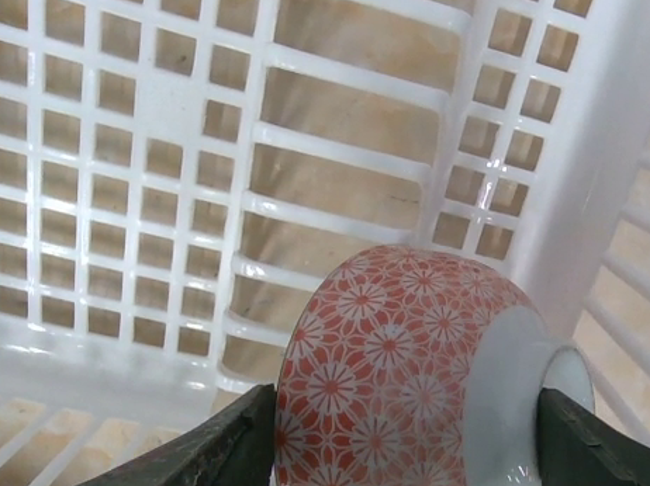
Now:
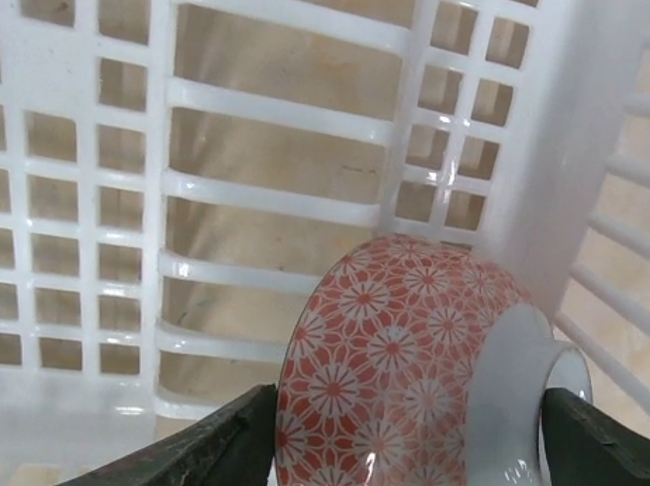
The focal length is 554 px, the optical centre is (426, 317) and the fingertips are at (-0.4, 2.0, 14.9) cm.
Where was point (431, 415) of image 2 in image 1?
[428, 410]
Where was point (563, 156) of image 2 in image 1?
[584, 201]
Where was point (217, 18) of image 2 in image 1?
[298, 75]
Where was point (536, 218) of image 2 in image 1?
[558, 253]
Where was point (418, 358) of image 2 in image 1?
[414, 355]
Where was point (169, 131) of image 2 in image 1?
[252, 160]
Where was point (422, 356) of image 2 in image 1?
[419, 352]
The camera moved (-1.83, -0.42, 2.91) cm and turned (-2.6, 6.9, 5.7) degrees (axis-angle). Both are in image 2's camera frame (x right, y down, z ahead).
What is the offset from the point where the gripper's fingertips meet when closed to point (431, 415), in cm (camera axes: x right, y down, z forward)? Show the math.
In image 1: (428, 410)
Lens distortion: small
Corrected for the turn = (428, 410) rotated by (2.6, -6.9, -5.7) degrees = (369, 387)
Disparity in x = 369 − 431 = -62 px
Pixels from centre = 369 − 426 = -57 px
Depth = (focal length × move right − pixels from centre × move ahead) ÷ disparity = (554 × (-1.83) − (-57) × 2.91) ÷ (-62) = (-1013.82 − (-165.87)) ÷ (-62) = -847.95 ÷ (-62) = 13.7 cm
Right of the camera = (x − centre x) × depth ÷ focal length = (431 − 426) × 13.7 ÷ 554 = 0.1 cm
Down from the camera = (y − centre y) × depth ÷ focal length = (415 − 317) × 13.7 ÷ 554 = 2.4 cm
Offset = (right, down, depth) − fingertips = (0.1, 2.4, 13.7) − (-0.4, 2.0, 14.9) = (0.5, 0.4, -1.2) cm
Is that point where the fingertips would close? yes
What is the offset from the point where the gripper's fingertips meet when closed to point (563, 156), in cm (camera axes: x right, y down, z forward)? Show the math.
In image 1: (584, 201)
Lens distortion: small
Corrected for the turn = (584, 201) rotated by (2.6, -6.9, -5.7) degrees = (502, 166)
Disparity in x = 502 − 563 = -61 px
Pixels from centre = 502 − 426 = 76 px
Depth = (focal length × move right − pixels from centre × move ahead) ÷ disparity = (554 × (-1.83) − 76 × 2.91) ÷ (-61) = (-1013.82 − 221.16) ÷ (-61) = -1234.98 ÷ (-61) = 20.2 cm
Right of the camera = (x − centre x) × depth ÷ focal length = (563 − 426) × 20.2 ÷ 554 = 5.0 cm
Down from the camera = (y − centre y) × depth ÷ focal length = (156 − 317) × 20.2 ÷ 554 = -5.9 cm
Offset = (right, down, depth) − fingertips = (5.0, -5.9, 20.2) − (-0.4, 2.0, 14.9) = (5.4, -7.9, 5.3) cm
Is that point where the fingertips would close? no
